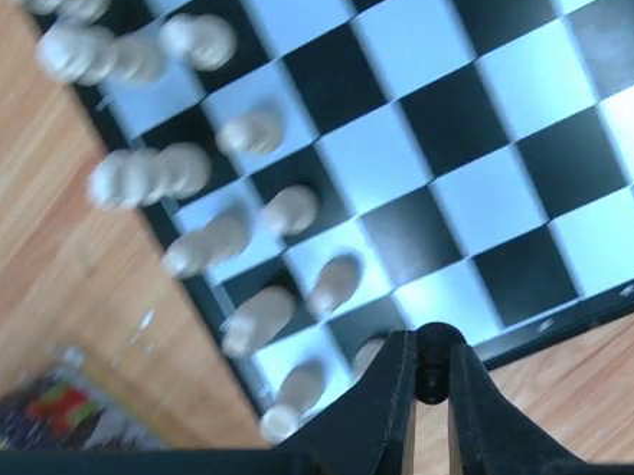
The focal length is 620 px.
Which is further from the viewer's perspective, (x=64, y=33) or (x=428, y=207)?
(x=428, y=207)

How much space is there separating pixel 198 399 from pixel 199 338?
29 mm

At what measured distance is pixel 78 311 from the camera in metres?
0.296

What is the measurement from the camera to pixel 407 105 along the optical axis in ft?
0.732

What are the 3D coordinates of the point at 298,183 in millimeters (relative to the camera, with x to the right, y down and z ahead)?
(-6, -20, 240)

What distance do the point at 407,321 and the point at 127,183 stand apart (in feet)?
0.359

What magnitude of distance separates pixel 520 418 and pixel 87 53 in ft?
0.565

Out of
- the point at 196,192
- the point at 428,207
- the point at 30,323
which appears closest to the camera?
the point at 428,207

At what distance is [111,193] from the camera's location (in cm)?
20.0

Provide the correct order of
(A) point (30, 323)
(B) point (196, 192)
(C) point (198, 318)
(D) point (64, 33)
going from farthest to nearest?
(A) point (30, 323) → (C) point (198, 318) → (B) point (196, 192) → (D) point (64, 33)

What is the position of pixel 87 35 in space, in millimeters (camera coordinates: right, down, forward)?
(-67, -60, 205)

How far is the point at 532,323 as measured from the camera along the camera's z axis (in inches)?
8.89

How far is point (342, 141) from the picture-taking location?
9.14 inches

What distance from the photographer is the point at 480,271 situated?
0.746 ft

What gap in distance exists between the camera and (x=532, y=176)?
21.6cm

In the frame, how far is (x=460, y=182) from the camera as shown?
0.223m

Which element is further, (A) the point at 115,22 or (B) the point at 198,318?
(B) the point at 198,318

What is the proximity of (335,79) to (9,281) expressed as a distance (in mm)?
175

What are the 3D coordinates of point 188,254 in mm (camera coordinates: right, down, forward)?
(-41, 6, 214)

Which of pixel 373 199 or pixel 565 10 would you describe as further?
pixel 373 199

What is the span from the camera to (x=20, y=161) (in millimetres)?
288

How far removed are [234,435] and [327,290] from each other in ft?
0.324

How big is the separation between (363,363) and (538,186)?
0.309 feet
